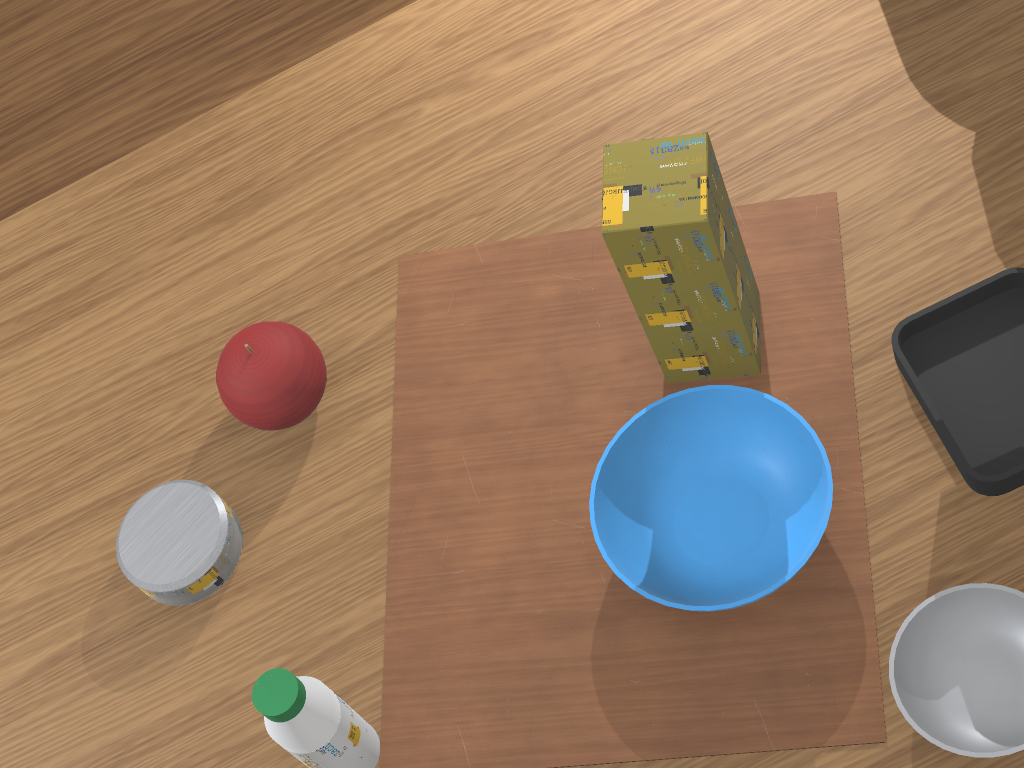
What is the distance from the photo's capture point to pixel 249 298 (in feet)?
4.693

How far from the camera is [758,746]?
1.161 meters

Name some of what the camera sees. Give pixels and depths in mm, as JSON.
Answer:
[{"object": "can", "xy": [179, 542], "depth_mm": 1305}, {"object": "box", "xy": [682, 256], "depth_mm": 1146}]

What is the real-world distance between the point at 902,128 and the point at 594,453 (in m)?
0.325

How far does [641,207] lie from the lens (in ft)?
3.697

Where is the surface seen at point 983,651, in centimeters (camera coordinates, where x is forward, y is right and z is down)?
(114.7, 28.8, 16.4)

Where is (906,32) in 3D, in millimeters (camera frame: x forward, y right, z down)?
(1377, 290, -258)

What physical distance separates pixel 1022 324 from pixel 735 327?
0.634 feet

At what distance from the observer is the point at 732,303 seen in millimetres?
1194

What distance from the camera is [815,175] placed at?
1342mm

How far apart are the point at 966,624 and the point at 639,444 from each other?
241 mm

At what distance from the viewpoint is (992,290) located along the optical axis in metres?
1.249

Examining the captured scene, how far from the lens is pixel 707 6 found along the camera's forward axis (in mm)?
1439

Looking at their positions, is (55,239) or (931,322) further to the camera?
(55,239)

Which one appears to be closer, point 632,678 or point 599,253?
point 632,678

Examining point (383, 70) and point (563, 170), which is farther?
point (383, 70)

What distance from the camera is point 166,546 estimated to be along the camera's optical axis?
1.307 metres

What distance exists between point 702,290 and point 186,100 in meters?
1.515
